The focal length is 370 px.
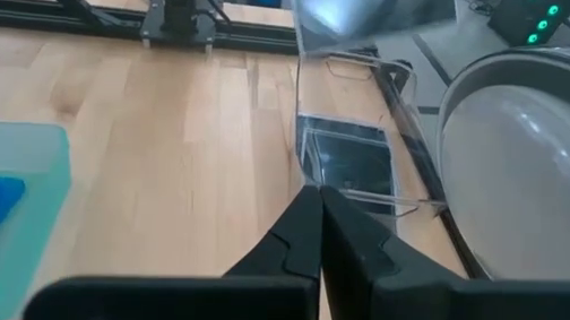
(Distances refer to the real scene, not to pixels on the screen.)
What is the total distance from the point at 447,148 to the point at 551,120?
0.216 ft

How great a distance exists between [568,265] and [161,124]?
468mm

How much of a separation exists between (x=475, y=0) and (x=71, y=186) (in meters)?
4.13

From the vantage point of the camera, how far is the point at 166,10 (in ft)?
2.01

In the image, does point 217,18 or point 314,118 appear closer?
point 314,118

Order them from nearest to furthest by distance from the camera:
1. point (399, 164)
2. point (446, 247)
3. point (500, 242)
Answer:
point (500, 242)
point (446, 247)
point (399, 164)

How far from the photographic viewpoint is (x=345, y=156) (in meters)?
0.52

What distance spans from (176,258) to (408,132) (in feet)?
1.30

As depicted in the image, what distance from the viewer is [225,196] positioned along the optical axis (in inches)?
17.39

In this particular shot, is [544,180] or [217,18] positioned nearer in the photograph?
[544,180]

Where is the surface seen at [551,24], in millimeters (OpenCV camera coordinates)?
(2084, -1062, 2811)

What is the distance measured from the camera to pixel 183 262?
37.7cm

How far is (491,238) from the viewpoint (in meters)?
0.17

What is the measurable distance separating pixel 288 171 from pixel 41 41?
45.9cm

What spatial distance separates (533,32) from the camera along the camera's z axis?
112.91 inches

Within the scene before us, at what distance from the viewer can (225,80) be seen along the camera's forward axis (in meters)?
0.60

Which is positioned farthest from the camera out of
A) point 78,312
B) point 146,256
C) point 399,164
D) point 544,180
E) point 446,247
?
point 399,164

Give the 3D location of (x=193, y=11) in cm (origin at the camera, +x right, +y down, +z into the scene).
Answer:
(-15.6, -25.3, 61.5)

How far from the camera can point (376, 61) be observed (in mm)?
696

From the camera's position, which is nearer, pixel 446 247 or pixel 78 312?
pixel 78 312

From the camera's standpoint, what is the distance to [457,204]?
0.627 feet

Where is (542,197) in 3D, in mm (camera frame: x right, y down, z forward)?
(92, 13, 132)
